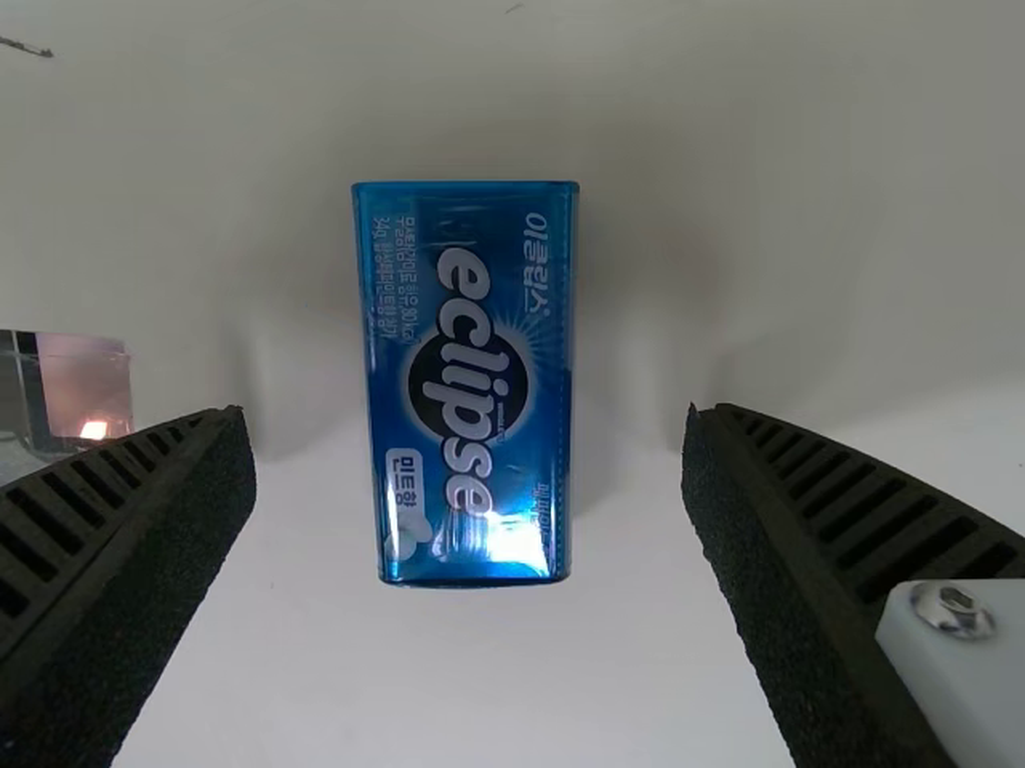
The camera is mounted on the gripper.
(1) The blue box — real length, in inches? Just the number.
Solution: 3.0
(2) To pick up the blue box, how wide is it across, in inches? Just the number.
Solution: 1.4
